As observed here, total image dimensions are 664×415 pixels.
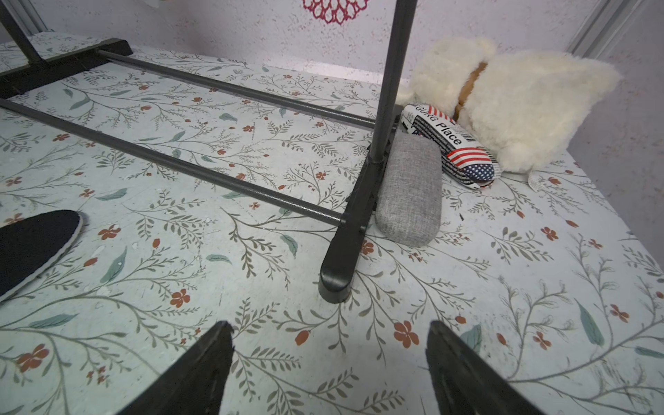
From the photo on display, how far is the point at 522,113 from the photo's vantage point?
0.270m

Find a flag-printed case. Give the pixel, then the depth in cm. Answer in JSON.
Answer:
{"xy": [452, 147], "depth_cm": 29.2}

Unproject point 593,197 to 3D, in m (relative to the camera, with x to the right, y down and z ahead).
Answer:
(0.342, -0.007, 0.299)

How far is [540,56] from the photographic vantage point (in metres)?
0.289

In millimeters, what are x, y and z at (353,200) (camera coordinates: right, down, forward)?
(24, -3, 237)

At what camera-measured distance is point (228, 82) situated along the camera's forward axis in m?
0.448

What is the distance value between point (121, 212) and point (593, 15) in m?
0.746

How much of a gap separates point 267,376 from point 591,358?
0.246m

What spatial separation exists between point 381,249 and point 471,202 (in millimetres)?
137

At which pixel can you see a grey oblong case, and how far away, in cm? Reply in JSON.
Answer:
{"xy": [409, 190], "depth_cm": 23.1}

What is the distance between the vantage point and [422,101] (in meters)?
0.375

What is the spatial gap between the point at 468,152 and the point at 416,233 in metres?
0.144

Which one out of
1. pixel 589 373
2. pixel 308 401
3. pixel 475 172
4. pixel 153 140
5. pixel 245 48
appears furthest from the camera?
pixel 245 48

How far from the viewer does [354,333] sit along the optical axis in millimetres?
179

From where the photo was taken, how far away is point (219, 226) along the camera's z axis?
234 mm

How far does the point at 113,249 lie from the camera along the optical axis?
0.687 ft

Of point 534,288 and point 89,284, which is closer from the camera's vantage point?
point 89,284

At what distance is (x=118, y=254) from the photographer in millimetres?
207

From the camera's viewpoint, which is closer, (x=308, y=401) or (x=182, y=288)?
(x=308, y=401)
